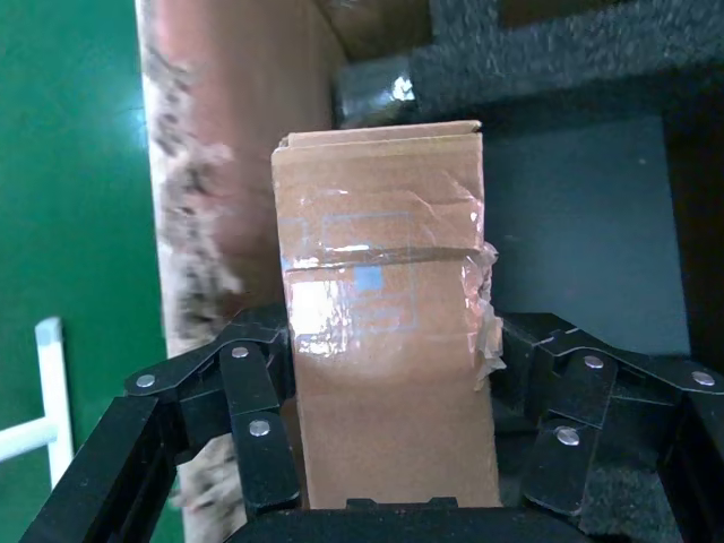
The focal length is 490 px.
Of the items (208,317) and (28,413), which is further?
(28,413)

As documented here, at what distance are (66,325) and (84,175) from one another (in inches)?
5.29

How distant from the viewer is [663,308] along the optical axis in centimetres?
34.9

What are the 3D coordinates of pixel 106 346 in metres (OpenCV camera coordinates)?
(-0.224, 0.066, 0.422)

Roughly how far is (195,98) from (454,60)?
0.521 feet

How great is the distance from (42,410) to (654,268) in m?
0.53

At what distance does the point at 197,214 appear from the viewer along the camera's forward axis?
0.591ft

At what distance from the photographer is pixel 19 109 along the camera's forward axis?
0.41 metres

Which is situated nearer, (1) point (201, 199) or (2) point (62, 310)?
(1) point (201, 199)

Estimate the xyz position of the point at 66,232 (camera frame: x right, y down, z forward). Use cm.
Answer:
(-25.7, -3.4, 41.6)

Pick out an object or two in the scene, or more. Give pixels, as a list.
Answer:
- dark foam blocks (585, 57)
- small brown taped cardboard box (387, 293)

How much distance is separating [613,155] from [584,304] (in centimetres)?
10.6

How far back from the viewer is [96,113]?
0.39m

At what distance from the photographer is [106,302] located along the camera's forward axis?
0.42 meters

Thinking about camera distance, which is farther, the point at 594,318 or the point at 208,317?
the point at 594,318

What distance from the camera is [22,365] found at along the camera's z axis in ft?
1.45

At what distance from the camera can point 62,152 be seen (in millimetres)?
405

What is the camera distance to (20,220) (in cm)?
42.3
